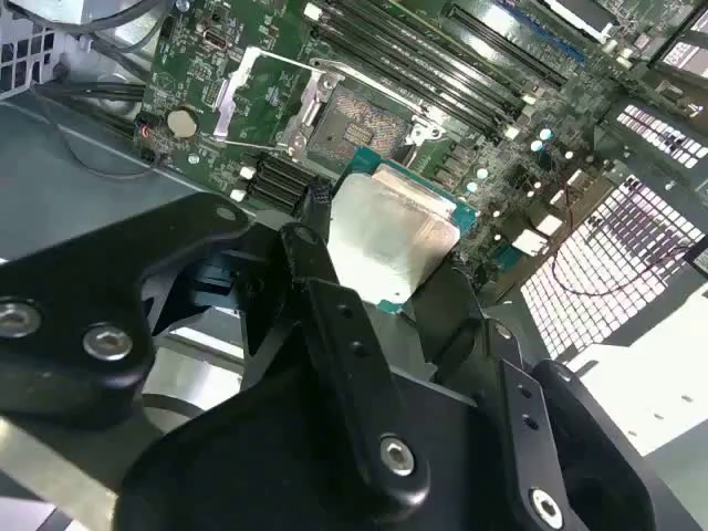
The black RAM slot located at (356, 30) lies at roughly 27.2 cm from the camera.
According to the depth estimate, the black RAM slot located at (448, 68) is 28.4 cm from the camera.
